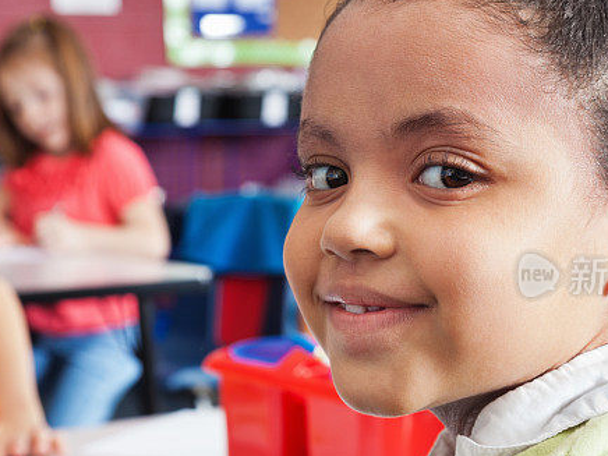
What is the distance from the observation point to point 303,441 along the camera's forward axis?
102cm

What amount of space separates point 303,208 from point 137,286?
1.77 meters

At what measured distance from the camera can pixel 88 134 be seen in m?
3.03

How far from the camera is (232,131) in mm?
5536

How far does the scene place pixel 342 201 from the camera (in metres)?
0.57

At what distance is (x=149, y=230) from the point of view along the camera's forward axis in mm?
2940

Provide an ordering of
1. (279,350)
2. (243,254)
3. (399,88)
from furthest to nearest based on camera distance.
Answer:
(243,254)
(279,350)
(399,88)

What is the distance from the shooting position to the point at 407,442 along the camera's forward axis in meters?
0.91

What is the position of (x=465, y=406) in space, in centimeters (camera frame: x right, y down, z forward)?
(9, 10, 61)

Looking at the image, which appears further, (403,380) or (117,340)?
(117,340)

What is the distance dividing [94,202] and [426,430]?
2.21 meters

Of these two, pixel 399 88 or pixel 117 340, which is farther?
pixel 117 340

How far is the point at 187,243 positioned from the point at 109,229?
53 cm

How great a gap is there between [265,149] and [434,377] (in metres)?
5.23

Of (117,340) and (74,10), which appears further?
(74,10)

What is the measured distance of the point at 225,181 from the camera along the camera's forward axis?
5689 millimetres

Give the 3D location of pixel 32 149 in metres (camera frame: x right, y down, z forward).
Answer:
(-0.76, -0.22, 3.16)

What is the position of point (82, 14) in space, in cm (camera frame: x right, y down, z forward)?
(-105, -101, 536)

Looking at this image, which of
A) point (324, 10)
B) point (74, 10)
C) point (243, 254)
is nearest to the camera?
point (324, 10)

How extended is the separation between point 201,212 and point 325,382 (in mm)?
2514

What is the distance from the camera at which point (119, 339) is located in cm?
282

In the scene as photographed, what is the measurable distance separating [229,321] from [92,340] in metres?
0.63

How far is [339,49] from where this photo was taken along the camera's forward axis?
590mm
